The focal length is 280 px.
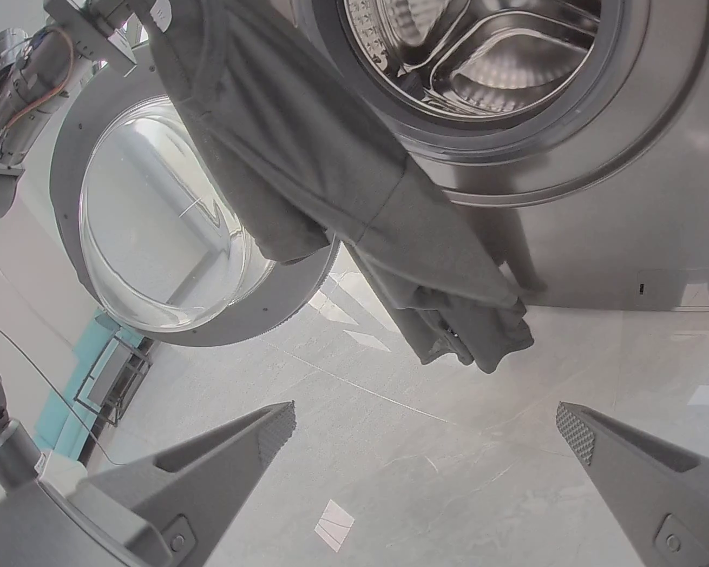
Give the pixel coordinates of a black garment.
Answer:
(308,162)

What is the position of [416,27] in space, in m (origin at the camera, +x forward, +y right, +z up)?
(0.416, 0.096, 0.504)

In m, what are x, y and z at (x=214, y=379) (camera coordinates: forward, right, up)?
(1.125, -0.595, -0.398)

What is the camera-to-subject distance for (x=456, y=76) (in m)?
0.449

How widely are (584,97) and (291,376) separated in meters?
0.852

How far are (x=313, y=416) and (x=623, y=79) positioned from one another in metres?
0.765

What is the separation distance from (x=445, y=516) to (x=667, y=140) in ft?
1.715

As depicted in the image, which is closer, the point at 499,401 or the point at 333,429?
the point at 499,401

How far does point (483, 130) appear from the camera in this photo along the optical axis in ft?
0.927

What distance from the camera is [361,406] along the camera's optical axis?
0.565 metres

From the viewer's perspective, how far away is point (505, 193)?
291 mm

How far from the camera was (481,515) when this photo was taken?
29.2 centimetres

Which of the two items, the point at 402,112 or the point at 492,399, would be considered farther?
the point at 492,399

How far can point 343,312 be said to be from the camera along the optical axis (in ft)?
2.741

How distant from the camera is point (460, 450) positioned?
0.374 meters

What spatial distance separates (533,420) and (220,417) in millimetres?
947

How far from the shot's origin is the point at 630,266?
0.241 meters

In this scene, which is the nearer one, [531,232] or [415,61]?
[531,232]
